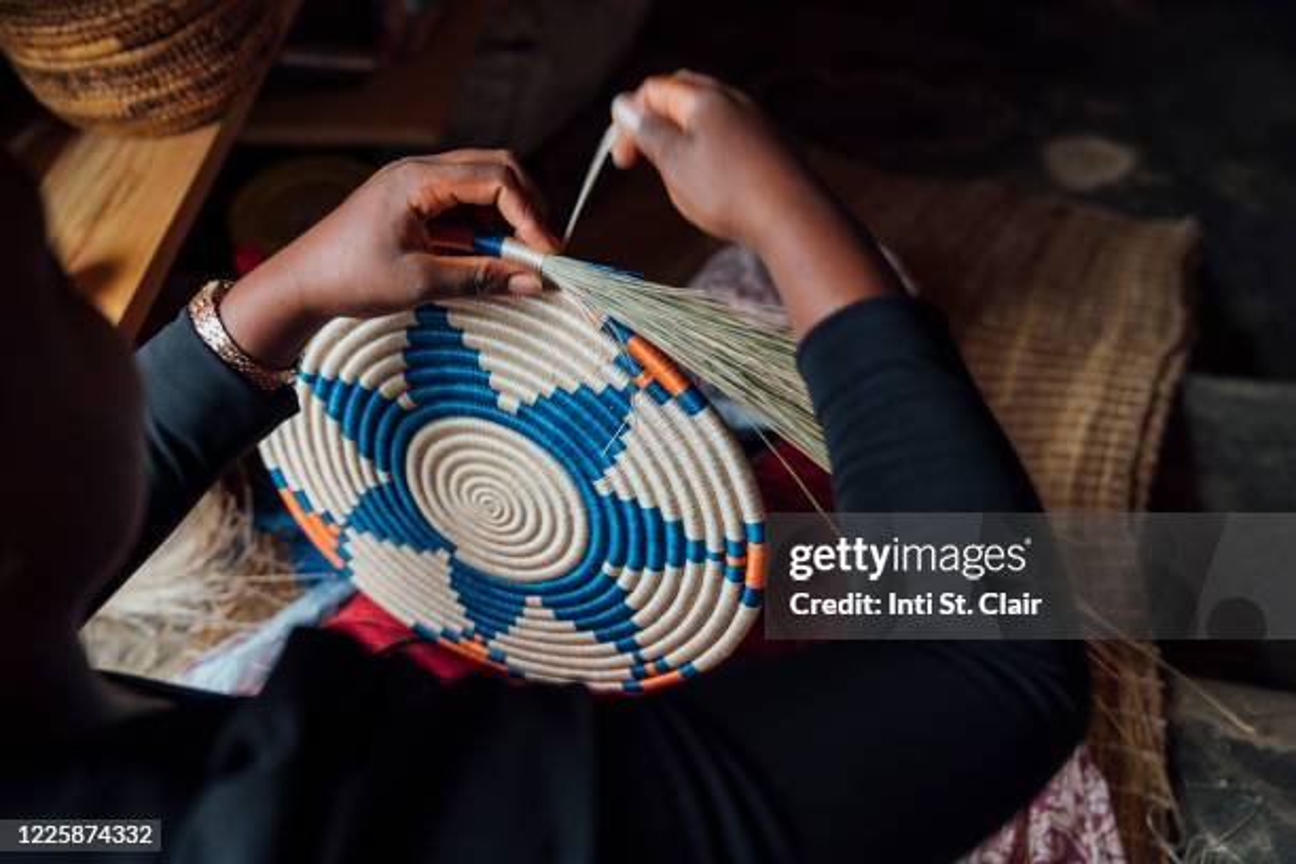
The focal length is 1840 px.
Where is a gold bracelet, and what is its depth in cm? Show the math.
Pixel: (225, 344)
Edge pixels: (193, 295), (272, 388)
Size in the image = √((272 − 193)² + (388 − 295)²) = 122 px
True size ≈ 6.3 cm
Depth = focal length × true size ÷ size in the image = 1840 × 6.3 ÷ 122 = 95.0 cm
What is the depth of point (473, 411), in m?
1.009
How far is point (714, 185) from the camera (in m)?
0.829
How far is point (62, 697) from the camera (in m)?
0.724
